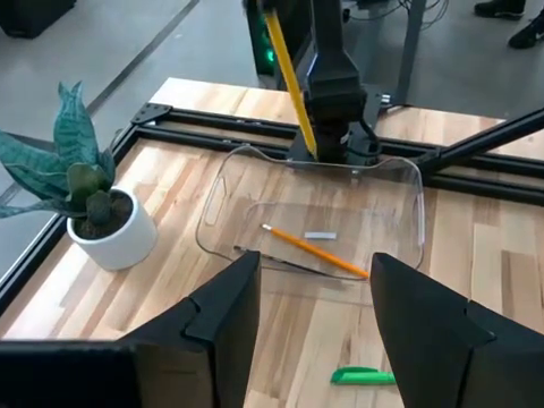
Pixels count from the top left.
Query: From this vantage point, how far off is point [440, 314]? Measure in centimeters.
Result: 6.7 cm
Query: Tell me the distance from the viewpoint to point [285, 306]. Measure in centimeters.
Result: 47.2 cm
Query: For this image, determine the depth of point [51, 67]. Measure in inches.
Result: 108.9 in
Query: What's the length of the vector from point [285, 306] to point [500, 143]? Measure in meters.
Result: 0.349 m
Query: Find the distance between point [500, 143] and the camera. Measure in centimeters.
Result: 45.8 cm
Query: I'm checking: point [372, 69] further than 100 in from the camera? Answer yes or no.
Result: no
